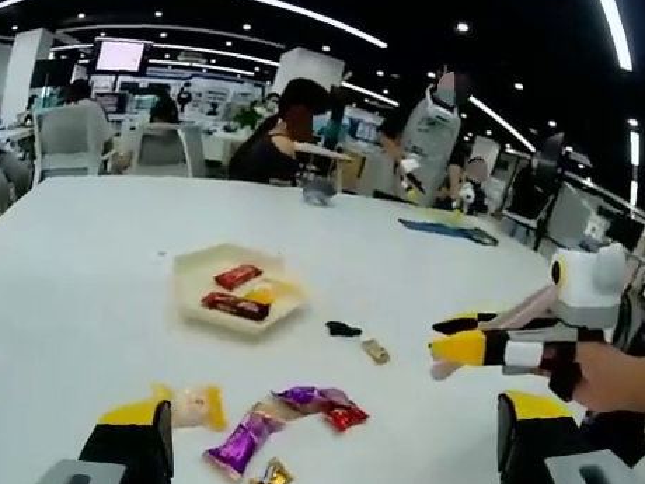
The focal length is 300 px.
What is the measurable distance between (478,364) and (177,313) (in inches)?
14.15

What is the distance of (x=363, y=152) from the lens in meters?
4.93

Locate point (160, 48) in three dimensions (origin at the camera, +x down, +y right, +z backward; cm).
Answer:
(-428.0, -352.3, -475.3)

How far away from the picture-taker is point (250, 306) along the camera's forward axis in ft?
1.27

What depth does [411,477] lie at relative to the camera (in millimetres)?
213

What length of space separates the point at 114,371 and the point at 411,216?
1.19m

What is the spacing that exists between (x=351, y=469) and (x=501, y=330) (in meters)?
0.19

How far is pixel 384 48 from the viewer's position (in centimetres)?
386.7

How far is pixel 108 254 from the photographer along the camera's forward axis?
0.43 meters

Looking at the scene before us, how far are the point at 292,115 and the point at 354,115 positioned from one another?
469.6 centimetres

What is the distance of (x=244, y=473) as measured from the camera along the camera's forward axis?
0.19 metres

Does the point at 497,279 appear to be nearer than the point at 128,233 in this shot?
No

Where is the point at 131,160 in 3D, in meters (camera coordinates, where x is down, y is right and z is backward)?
(-0.526, -1.191, -1.530)

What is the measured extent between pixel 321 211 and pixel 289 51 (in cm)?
555.3

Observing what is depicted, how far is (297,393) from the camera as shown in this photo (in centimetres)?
27.4

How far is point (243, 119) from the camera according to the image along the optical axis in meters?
2.96

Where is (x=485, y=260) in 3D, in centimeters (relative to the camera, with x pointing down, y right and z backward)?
(5.8, 58.8, -95.7)

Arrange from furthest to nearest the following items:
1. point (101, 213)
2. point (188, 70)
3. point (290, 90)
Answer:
point (188, 70)
point (290, 90)
point (101, 213)

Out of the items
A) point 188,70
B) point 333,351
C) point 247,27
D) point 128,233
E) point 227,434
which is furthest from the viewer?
point 188,70

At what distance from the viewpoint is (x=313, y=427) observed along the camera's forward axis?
257 millimetres

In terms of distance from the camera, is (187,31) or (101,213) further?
(187,31)

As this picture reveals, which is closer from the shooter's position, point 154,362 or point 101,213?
point 154,362

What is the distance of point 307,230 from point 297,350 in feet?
1.43
